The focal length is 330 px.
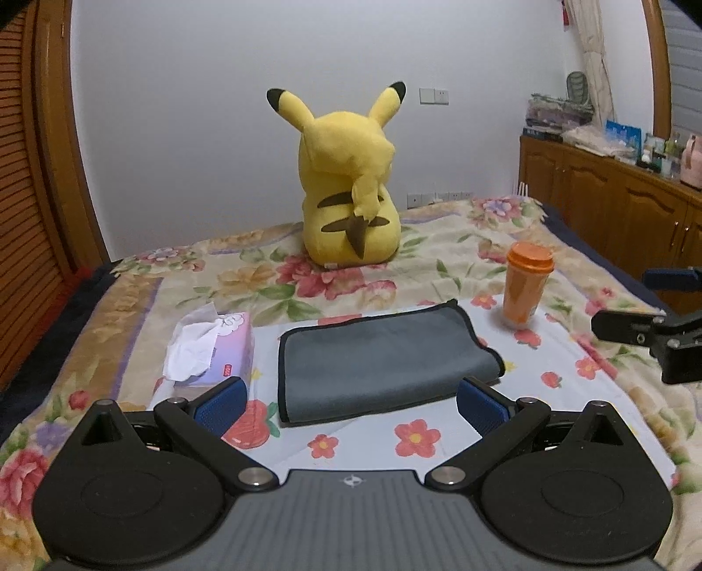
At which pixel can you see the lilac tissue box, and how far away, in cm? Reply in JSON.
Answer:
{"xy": [215, 352], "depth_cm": 40.6}

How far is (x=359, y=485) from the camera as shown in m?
0.058

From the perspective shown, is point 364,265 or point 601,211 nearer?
point 364,265

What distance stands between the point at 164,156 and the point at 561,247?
1.795 metres

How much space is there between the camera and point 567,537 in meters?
0.035

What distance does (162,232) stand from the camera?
1.575m

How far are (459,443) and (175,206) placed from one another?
1747 mm

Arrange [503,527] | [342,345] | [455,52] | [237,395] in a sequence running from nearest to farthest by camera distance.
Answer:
1. [503,527]
2. [237,395]
3. [342,345]
4. [455,52]

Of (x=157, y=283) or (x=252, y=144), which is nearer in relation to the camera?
(x=157, y=283)

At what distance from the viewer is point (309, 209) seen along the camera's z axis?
2.467 feet

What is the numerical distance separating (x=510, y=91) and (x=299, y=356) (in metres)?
1.949

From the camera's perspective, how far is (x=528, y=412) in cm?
8.6

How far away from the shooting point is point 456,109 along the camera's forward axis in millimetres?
1519

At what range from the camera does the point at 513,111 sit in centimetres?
154.4

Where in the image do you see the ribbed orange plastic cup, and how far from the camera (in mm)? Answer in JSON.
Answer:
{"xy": [527, 286], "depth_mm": 460}

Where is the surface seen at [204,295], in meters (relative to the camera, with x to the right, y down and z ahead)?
(-0.346, -0.020, 0.698)

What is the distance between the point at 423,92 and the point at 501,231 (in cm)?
105.4

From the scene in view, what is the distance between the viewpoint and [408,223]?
37.75 inches

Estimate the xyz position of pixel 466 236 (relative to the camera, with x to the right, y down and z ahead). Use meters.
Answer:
(0.316, -0.194, 0.875)

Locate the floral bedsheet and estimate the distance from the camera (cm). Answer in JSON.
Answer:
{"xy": [439, 439], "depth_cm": 35.0}
